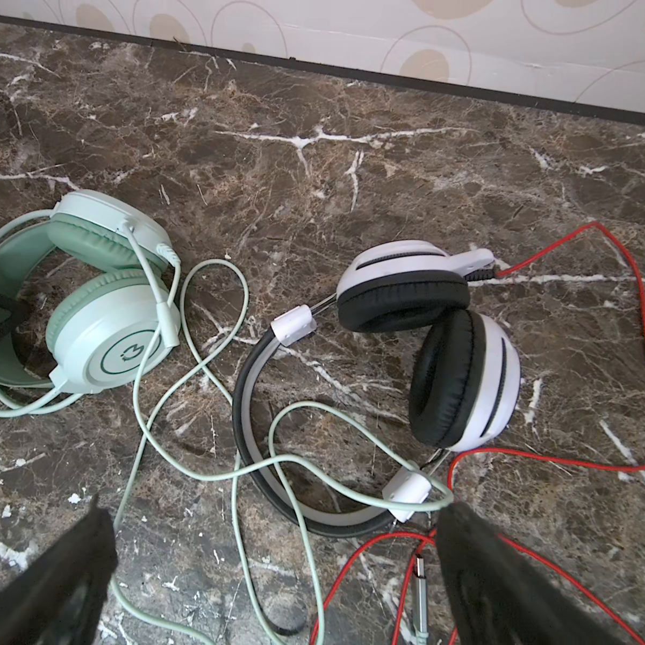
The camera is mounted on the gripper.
From this camera angle, which side of the white-and-black headphones at (402, 287) should you avoid searching to find the mint-green headphones at (101, 325): left or right? right
If you edit the photo so the mint-green headphones at (101, 325) and the white-and-black headphones at (402, 287) trade places, would the white-and-black headphones at (402, 287) then be on the left or right of the mint-green headphones at (101, 325)? left
